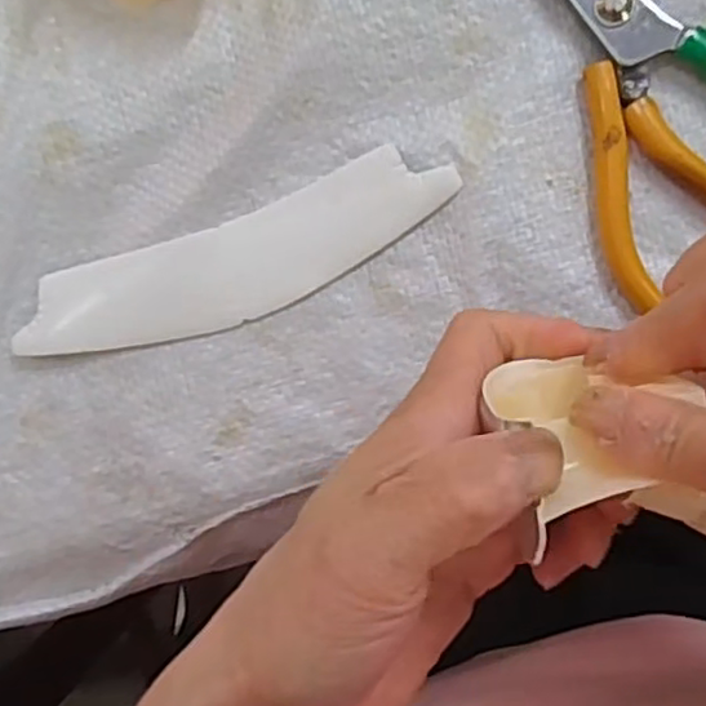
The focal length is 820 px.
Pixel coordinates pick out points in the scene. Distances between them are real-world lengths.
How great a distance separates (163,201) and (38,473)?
4.15 inches

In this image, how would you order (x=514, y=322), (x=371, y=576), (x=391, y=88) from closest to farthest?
(x=371, y=576)
(x=514, y=322)
(x=391, y=88)

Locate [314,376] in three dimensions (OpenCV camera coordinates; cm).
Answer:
(-1.3, 0.8, 27.8)

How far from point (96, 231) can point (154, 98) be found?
5.0 cm

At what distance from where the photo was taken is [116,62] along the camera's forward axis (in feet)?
0.931

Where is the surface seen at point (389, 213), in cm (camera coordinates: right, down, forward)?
(1.2, -4.6, 27.0)

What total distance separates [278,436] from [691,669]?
0.526 ft

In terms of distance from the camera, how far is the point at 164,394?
0.932 ft

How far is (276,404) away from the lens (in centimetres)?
28.0

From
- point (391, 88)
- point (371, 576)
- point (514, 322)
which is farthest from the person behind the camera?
point (391, 88)

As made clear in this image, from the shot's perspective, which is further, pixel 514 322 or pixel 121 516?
pixel 121 516

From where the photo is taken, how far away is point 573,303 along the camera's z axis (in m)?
0.264

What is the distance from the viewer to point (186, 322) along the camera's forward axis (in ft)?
0.925

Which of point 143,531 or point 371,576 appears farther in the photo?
point 143,531

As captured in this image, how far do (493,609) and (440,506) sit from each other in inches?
7.75

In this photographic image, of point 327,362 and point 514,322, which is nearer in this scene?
point 514,322

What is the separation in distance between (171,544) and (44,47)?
7.07 inches

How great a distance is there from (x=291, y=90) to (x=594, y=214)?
0.107 metres

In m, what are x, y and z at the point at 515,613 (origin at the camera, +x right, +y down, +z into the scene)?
(0.067, 0.108, 0.339)

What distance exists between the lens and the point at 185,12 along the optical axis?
282mm

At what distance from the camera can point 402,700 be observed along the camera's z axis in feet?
0.706

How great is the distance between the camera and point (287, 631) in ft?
0.584

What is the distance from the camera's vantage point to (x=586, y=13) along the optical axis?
0.257 metres
